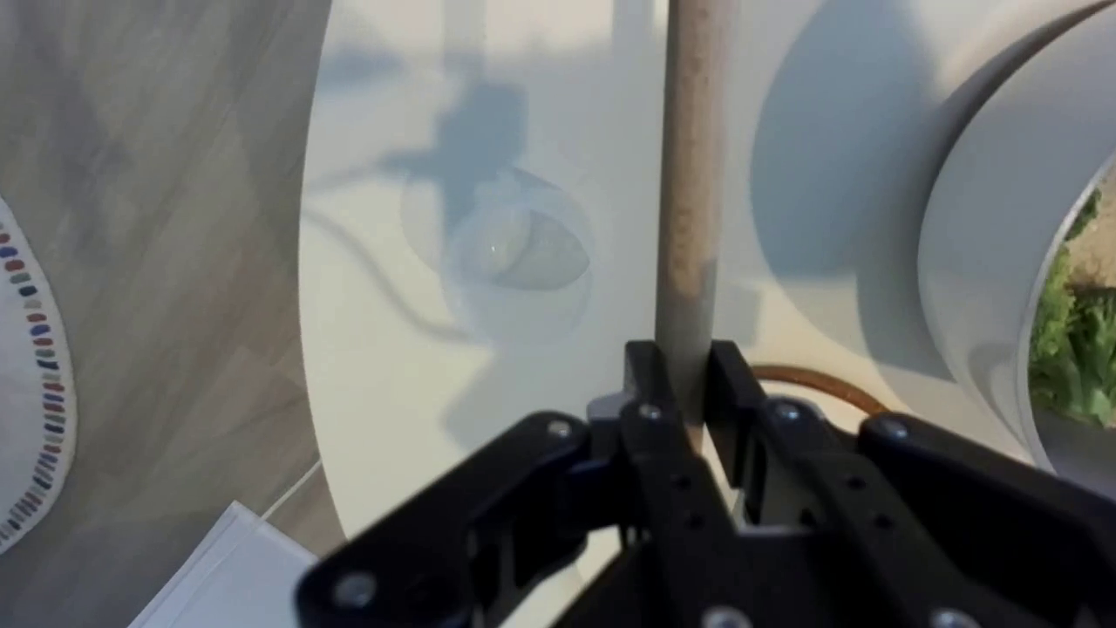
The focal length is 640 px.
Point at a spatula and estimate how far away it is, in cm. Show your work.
Position in the image: (690, 157)
Edges: (660, 221), (719, 225)
Size in pixels = sqrt((719 - 660)^2 + (225 - 221)^2) = 59 px
True size: about 1.3 cm
Distance from the camera = focal length * true size / size in pixels = 640 * 1.3 / 59 = 14.1 cm
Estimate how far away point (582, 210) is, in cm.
32.5
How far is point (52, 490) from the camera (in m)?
1.47
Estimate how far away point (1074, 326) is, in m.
0.30
